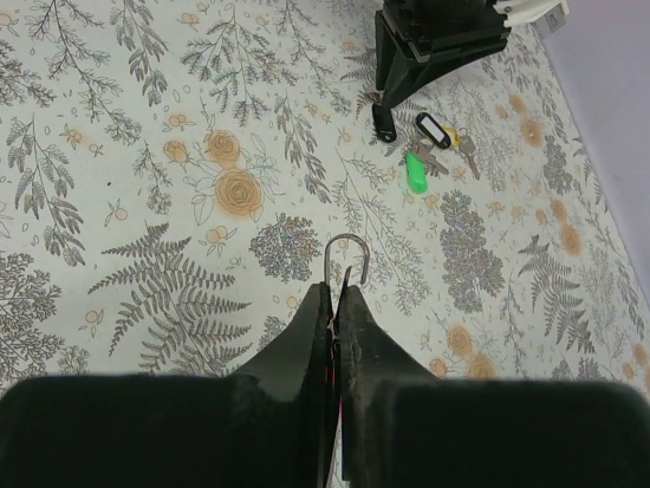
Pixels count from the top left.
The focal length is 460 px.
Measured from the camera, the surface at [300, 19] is 18 in away.
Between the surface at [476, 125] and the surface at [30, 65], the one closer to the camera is the surface at [30, 65].
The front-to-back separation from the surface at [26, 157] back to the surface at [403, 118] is 7 in.
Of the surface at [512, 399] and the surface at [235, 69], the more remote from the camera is the surface at [235, 69].
